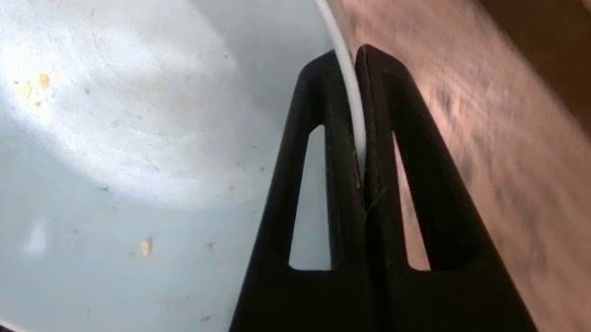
**How far away from the viewer does the spot at pixel (547, 259) sit?
1) 69.1 cm 2) 36.0 cm**
1

**Depth reading at the pale blue dish at (33, 54)?
1) 18.1 cm 2) 5.0 cm 3) 9.5 cm**
1

**Between the spot at pixel (129, 144) and the spot at pixel (560, 40), which is at greater depth?
1) the spot at pixel (129, 144) 2) the spot at pixel (560, 40)**
2

**Report the depth value at the spot at pixel (546, 313).
1) 69.3 cm 2) 44.0 cm**
1

**How far is the spot at pixel (110, 97) to the pale blue dish at (33, 54)?
1) 2.5 cm 2) 10.0 cm 3) 20.2 cm 4) 5.0 cm**
1

**How much is the distance from the spot at pixel (560, 40) to the spot at pixel (547, 259)?
1) 38.2 cm 2) 61.6 cm 3) 14.7 cm 4) 23.7 cm**
4

**Quick one: depth of the spot at pixel (110, 97)?
1) 18.5 cm 2) 28.8 cm 3) 7.6 cm 4) 11.9 cm**
1

**Could you estimate how far the spot at pixel (557, 304) is from the camera?
1) 69.3 cm 2) 114.4 cm**
1

